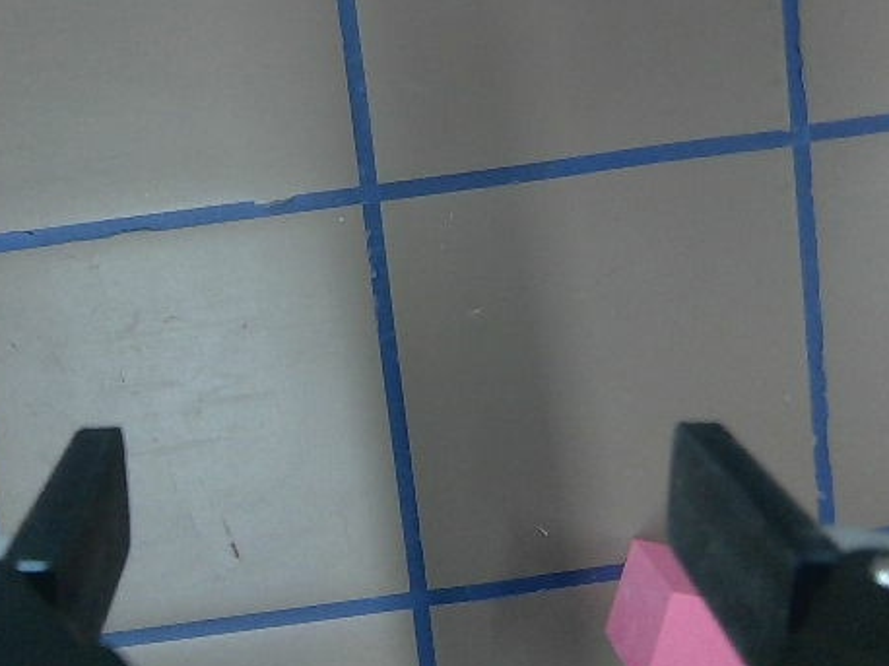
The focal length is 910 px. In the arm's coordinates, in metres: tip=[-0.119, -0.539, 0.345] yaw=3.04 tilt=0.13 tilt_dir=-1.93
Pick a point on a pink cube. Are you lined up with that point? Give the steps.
Pink cube: pixel (672, 645)
Going straight down, the gripper lands at: (348, 242)
Error right in the image ≈ 0.160 m
Error up in the image ≈ -0.204 m
Image right, in the arm's axes = (cos(yaw), sin(yaw)) = (cos(3.04), sin(3.04)) = (-0.995, 0.101)
Image up, in the arm's axes = (-sin(yaw), cos(yaw)) = (-0.101, -0.995)
Move = error right × image right + error up × image up = 0.160 × (-0.995, 0.101) + (-0.204) × (-0.101, -0.995) = (-0.139, 0.219) m
Target = tip + move = (-0.119, -0.539) + (-0.139, 0.219) = (-0.258, -0.320) m
Distance to move = √((-0.139)² + 0.219²) = 0.259 m
Lined up (within 0.02 m)? 0.259 ≥ 0.02, so no
